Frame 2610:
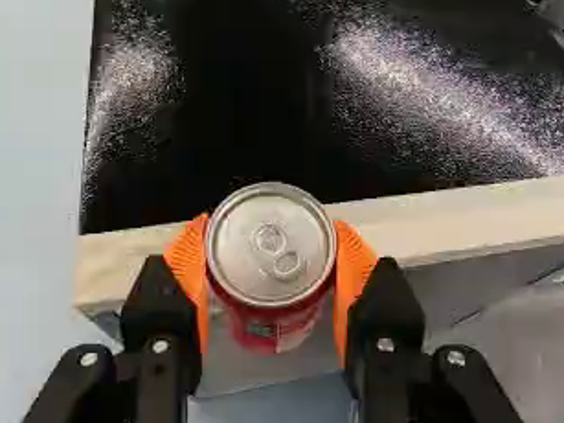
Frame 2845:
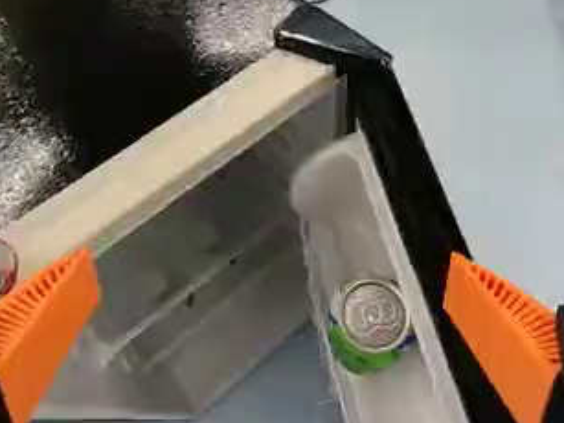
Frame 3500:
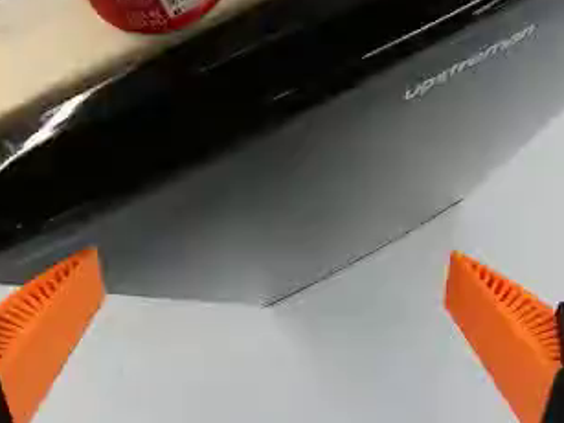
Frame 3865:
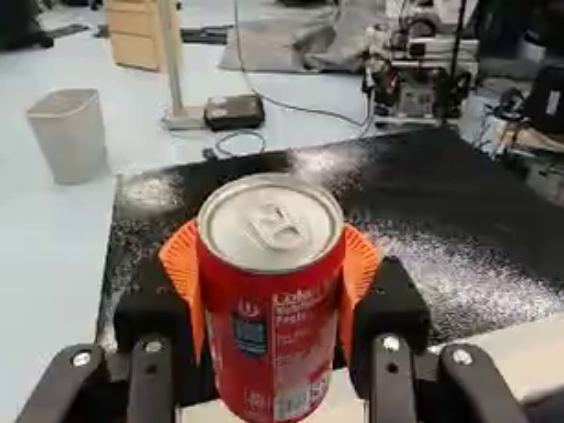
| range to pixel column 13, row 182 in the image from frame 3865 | 217.0 centimetres |
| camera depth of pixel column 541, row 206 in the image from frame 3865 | 47.1 centimetres |
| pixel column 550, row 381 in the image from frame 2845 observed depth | 12.1 centimetres |
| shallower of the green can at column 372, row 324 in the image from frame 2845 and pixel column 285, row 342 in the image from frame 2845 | the green can at column 372, row 324 in the image from frame 2845 |
